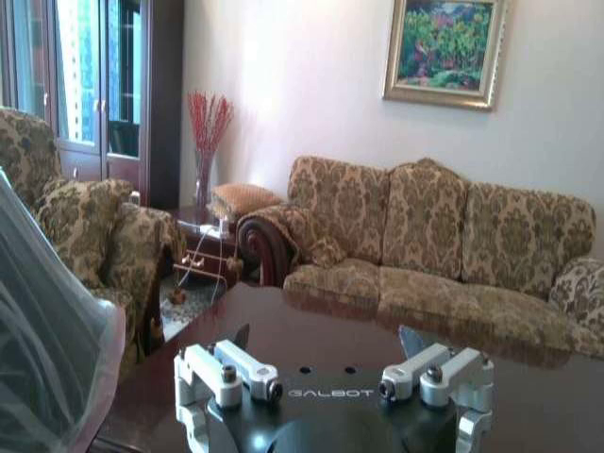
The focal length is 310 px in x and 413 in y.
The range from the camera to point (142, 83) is 2.4 m.
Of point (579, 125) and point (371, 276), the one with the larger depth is point (579, 125).
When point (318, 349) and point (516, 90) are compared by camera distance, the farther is point (516, 90).
